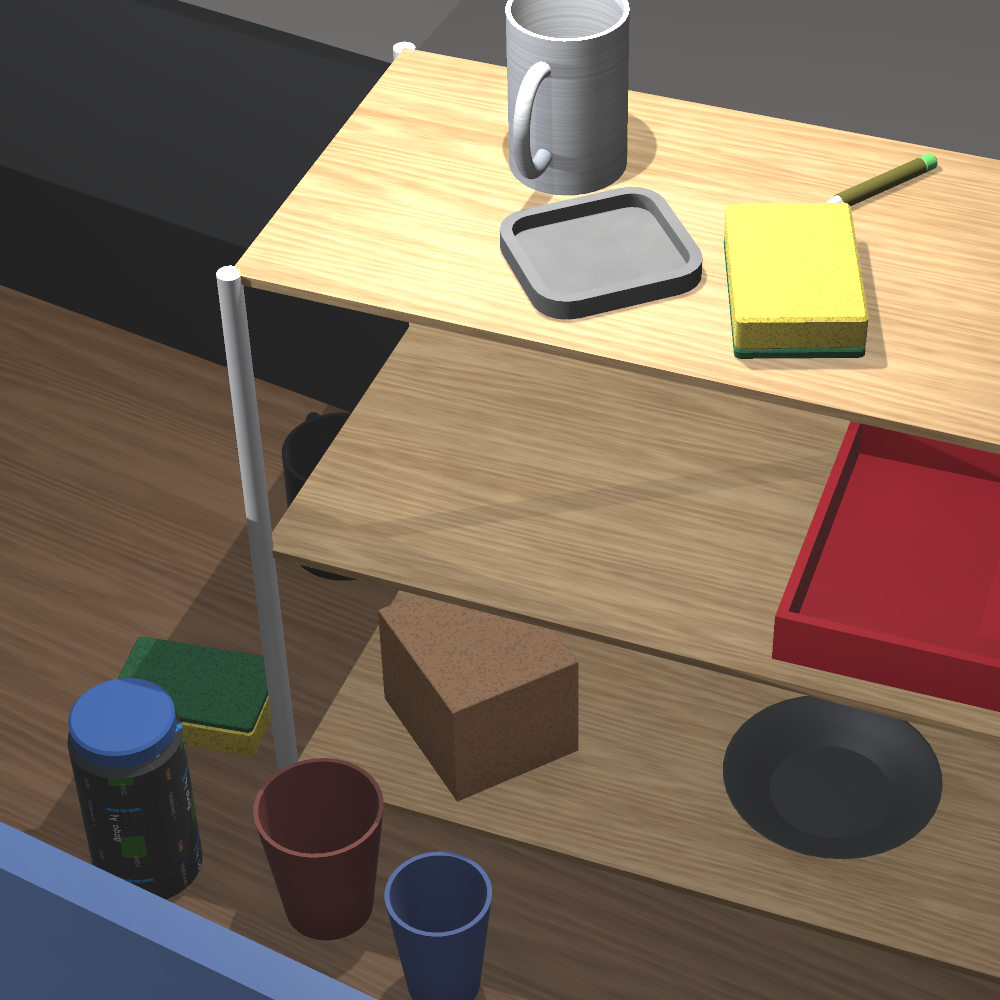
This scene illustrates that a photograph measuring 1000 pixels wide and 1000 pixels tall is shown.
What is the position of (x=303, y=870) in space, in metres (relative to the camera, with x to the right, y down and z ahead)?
(-0.123, 0.232, 1.525)

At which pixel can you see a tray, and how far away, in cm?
(600, 252), 139.9 cm

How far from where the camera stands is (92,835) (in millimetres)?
1577

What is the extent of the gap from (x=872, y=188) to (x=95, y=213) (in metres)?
1.152

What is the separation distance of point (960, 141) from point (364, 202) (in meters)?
2.364

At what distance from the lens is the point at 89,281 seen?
8.101 ft

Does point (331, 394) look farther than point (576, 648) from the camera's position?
Yes

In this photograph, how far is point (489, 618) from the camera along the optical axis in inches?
65.71

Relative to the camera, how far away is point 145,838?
1.563m

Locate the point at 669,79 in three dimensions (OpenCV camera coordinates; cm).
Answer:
(26.5, -65.7, 379.7)

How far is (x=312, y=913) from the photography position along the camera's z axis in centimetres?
156.3

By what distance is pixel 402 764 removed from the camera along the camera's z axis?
1691mm

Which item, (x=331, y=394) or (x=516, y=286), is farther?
(x=331, y=394)

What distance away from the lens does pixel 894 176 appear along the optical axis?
1439 mm

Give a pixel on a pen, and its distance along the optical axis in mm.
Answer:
(886, 180), 1437 mm

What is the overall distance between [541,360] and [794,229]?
34.1 cm

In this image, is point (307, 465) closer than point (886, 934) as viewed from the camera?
No

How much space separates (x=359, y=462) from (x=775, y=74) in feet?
7.712

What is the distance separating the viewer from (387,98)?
153.1 cm
